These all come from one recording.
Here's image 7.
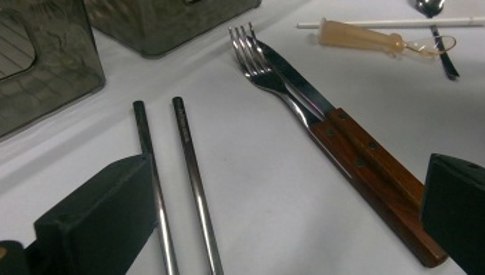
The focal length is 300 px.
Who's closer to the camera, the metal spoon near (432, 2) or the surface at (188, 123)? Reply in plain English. The surface at (188, 123) is in front.
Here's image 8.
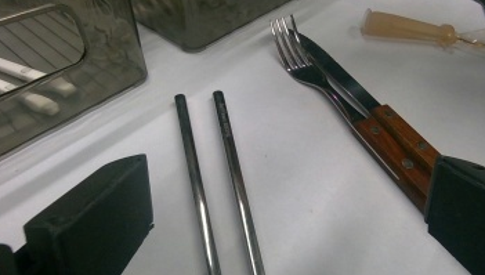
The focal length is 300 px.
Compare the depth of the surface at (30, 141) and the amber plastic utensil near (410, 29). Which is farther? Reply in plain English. The amber plastic utensil near (410, 29) is the farther one.
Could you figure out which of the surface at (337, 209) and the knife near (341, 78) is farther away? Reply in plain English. That's the knife near (341, 78).
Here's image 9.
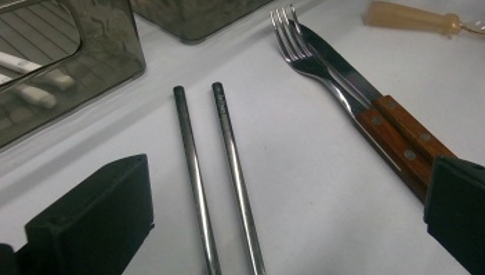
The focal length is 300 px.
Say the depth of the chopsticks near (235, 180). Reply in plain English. It's about 15.0 centimeters away.
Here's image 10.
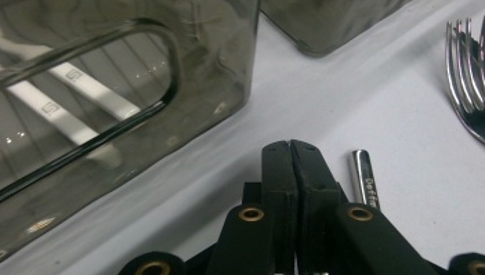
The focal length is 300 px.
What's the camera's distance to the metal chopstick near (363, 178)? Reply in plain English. About 11.5 centimeters from the camera.
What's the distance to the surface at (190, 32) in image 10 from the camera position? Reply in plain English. Depth: 7.6 centimeters.
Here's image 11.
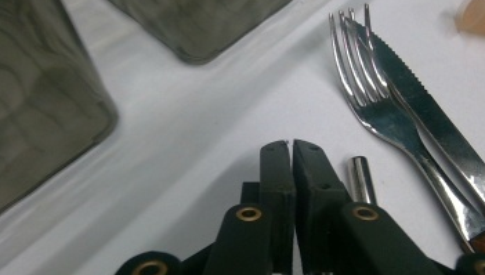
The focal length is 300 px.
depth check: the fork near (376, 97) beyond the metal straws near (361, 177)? yep
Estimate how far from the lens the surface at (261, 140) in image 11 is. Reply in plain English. Roughly 12.2 centimeters.
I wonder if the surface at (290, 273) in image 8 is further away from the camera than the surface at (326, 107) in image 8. nope
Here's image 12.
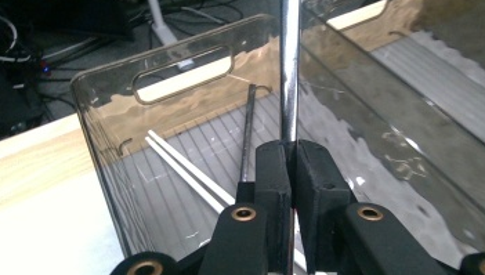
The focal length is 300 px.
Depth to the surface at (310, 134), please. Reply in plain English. Roughly 25.2 centimeters.
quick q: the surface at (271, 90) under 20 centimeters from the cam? nope
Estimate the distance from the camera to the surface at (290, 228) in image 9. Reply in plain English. 13.5 centimeters, roughly.
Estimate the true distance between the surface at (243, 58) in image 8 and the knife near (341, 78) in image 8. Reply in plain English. My estimate is 7.3 centimeters.
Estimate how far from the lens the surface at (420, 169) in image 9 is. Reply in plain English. 14.5 centimeters from the camera.
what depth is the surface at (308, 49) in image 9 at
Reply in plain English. Close to 22.1 centimeters.
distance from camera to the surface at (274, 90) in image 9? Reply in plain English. 19.6 centimeters or so.
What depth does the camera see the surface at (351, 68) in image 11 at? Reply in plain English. The surface at (351, 68) in image 11 sits about 13.6 centimeters away.
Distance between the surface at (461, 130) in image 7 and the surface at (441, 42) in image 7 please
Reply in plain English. Straight line: 13.5 centimeters.
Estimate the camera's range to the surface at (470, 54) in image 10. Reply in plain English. 14.4 centimeters from the camera.
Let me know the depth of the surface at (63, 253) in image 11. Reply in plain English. It's about 9.8 centimeters away.
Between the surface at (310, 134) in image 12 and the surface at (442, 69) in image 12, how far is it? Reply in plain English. Looks like 17.5 centimeters.
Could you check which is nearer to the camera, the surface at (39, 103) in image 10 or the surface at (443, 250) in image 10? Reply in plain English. It looks like the surface at (443, 250) in image 10 is nearer.
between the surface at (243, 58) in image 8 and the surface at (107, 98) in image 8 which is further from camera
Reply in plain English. The surface at (243, 58) in image 8 is further away.
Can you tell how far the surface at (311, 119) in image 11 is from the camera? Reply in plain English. I'd say 12.8 centimeters.
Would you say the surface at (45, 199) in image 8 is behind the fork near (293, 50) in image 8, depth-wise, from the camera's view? nope
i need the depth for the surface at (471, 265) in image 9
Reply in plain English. I'd say 6.8 centimeters.
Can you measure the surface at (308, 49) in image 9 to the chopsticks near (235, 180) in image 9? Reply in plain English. It comes to 12.4 centimeters.
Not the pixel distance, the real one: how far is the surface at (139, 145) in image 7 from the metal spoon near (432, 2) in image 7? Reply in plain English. Roughly 35.8 centimeters in a straight line.
